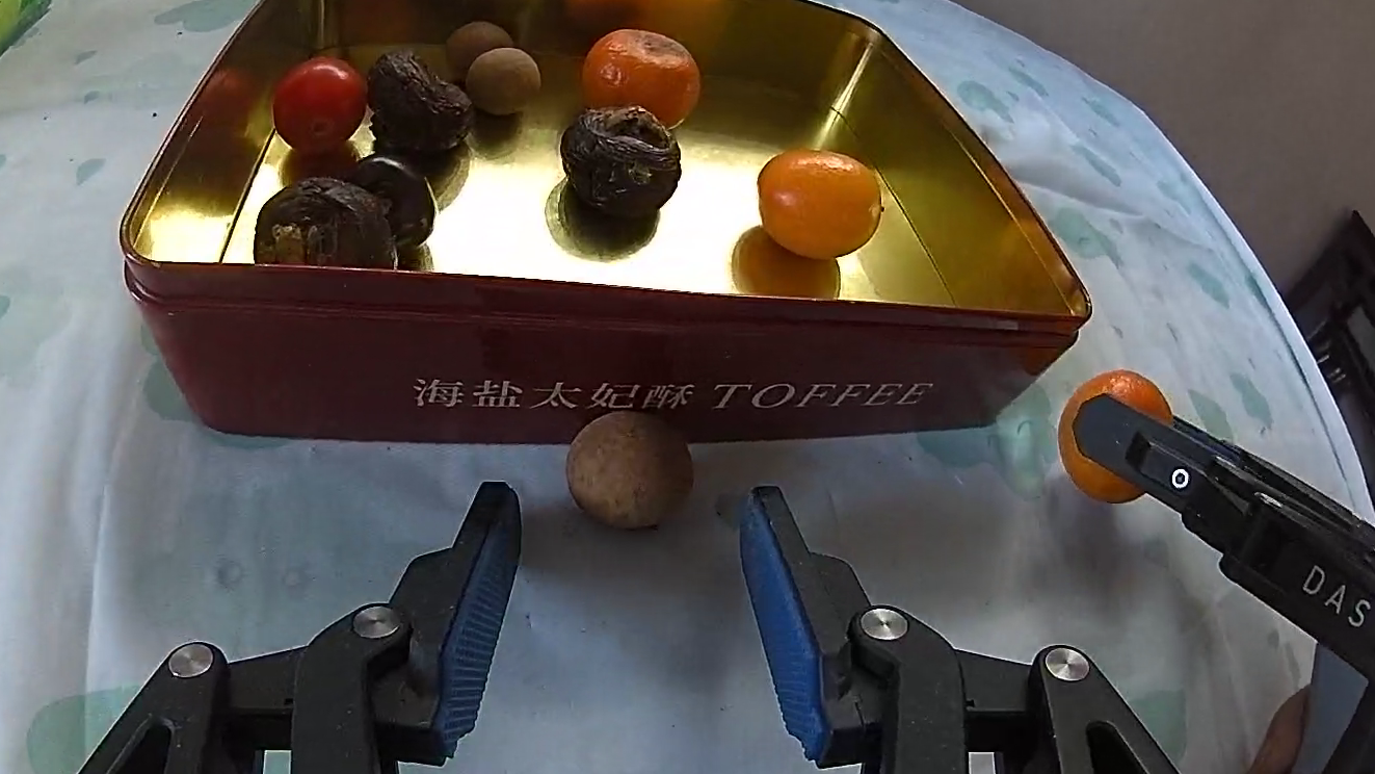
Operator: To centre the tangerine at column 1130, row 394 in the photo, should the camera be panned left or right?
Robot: right
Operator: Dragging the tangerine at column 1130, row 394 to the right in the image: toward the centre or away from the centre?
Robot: away from the centre
